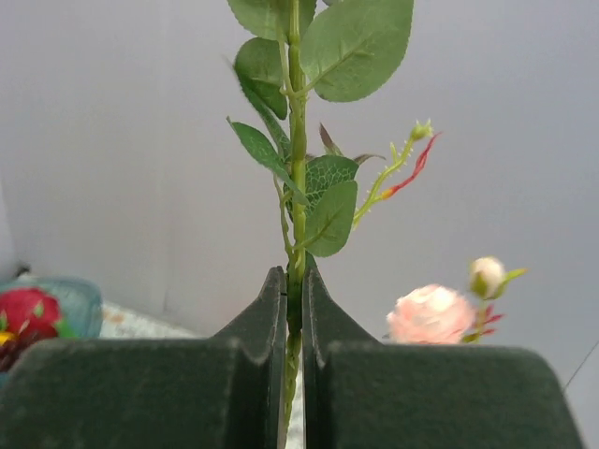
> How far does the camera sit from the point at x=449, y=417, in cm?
3.0 centimeters
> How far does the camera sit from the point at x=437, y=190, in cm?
57.6 centimeters
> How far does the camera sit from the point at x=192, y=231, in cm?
72.0 centimeters
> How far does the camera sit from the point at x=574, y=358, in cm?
61.6 centimeters
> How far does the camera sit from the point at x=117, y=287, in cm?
82.6 centimeters
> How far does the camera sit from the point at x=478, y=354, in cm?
3.3 centimeters
